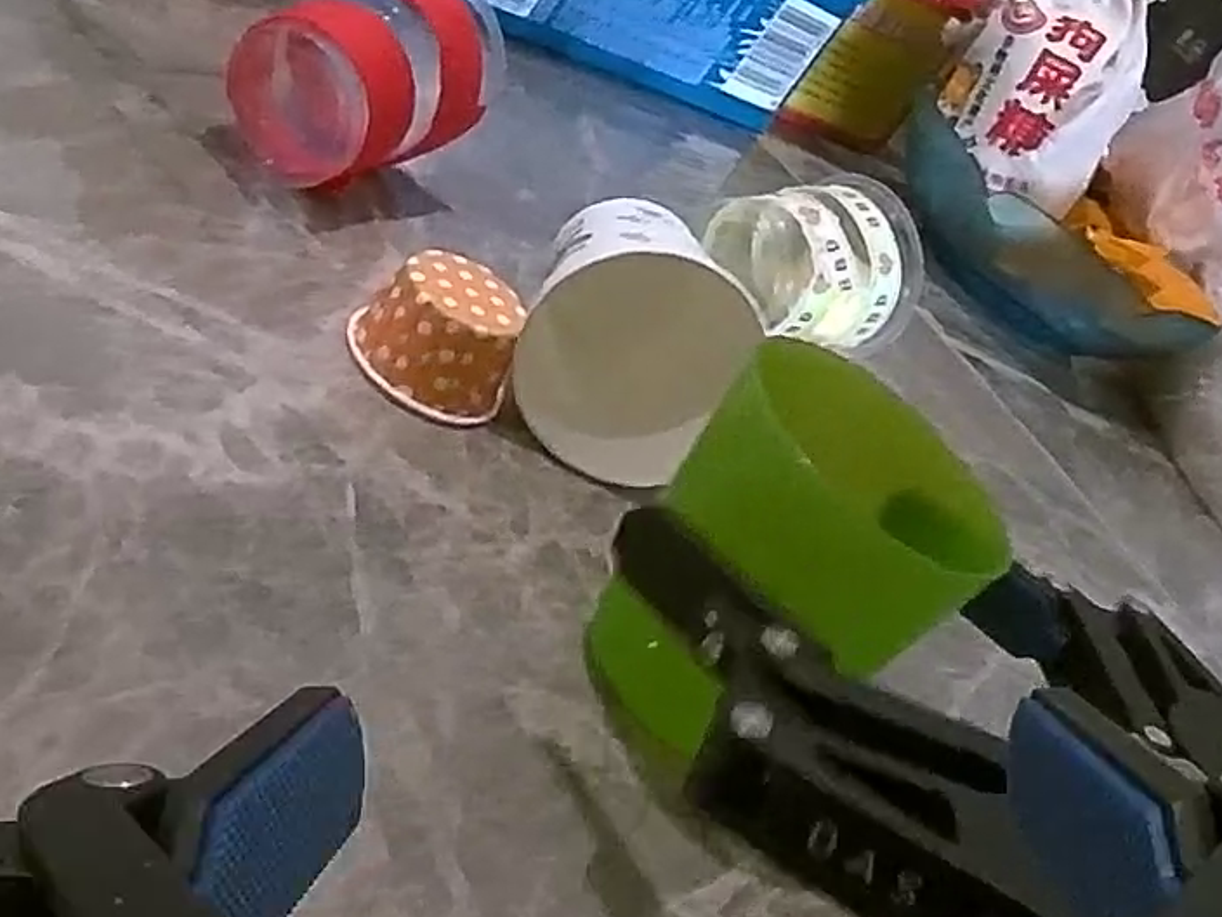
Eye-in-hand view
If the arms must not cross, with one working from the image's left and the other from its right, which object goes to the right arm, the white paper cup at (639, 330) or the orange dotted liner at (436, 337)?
the white paper cup
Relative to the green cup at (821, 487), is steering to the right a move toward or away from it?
toward
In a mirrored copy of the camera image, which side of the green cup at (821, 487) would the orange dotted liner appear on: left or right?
right
